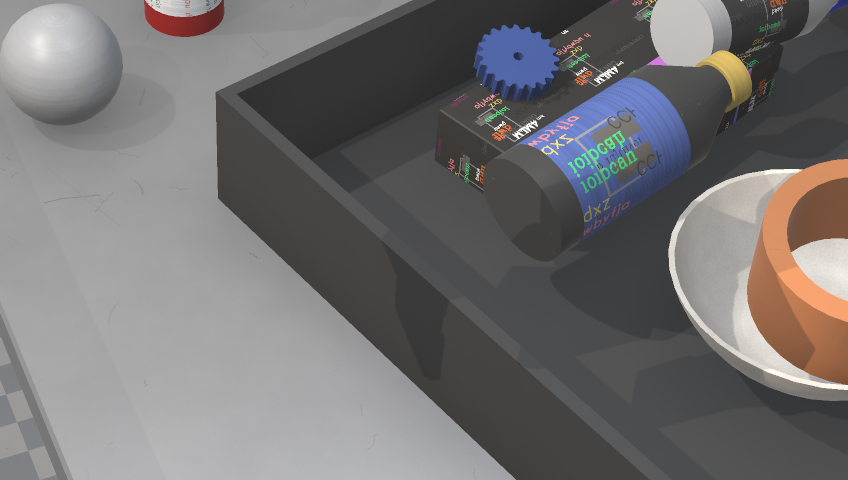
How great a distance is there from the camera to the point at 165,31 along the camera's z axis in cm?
107.9

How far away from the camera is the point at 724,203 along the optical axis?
0.943m

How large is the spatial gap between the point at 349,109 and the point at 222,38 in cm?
12.0

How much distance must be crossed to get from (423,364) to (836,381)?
0.196m

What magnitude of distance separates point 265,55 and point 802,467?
0.403 meters

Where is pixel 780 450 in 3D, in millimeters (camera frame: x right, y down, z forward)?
(172, 101, 880)

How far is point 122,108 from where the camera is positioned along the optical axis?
1031 millimetres

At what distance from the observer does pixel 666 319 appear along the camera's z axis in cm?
93.7

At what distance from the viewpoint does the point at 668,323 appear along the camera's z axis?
3.069 ft

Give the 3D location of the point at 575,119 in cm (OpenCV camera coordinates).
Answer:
(7.5, -6.0, 90.2)

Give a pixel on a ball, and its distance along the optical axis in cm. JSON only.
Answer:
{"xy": [61, 64], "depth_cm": 97.1}

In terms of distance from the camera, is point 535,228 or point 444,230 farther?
point 444,230

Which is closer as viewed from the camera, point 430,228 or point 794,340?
point 794,340

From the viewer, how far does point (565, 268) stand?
959 millimetres

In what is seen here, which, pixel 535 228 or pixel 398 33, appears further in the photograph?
pixel 398 33

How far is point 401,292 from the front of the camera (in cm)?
87.0

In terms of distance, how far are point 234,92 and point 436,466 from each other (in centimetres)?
22.0

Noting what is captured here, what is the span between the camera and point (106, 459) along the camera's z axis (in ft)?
2.804
